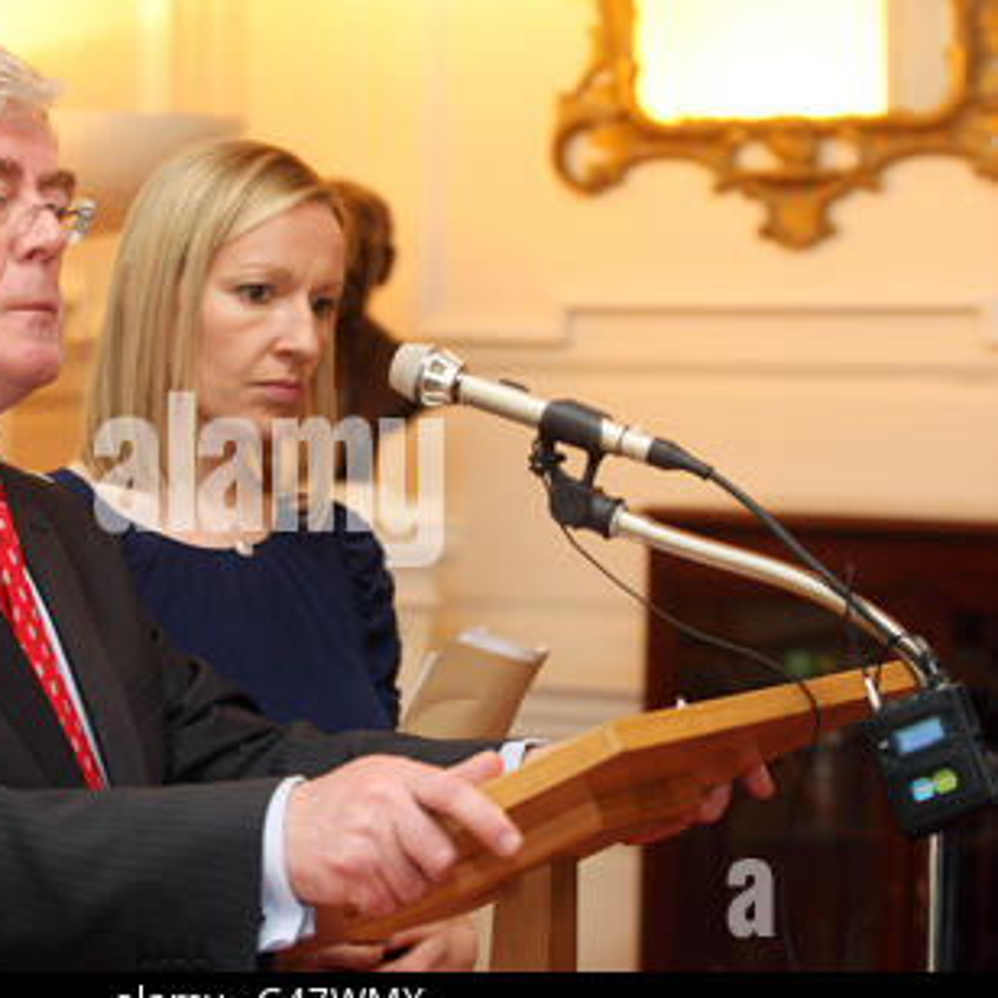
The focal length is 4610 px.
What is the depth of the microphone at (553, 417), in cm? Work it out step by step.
Edges: (392, 357), (708, 480)
Actual span across the view ≈ 17.2 cm
Apparent span = sqrt((708 - 392)^2 + (480 - 357)^2) = 339 px
Distance = focal length * actual span / apparent span = 4610 * 17.2 / 339 = 233.9 cm
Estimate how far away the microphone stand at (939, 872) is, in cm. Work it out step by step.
Edges: (538, 430), (953, 923)
Actual span across the view ≈ 32.4 cm
Apparent span = sqrt((953 - 538)^2 + (923 - 430)^2) = 644 px
Distance = focal length * actual span / apparent span = 4610 * 32.4 / 644 = 231.9 cm
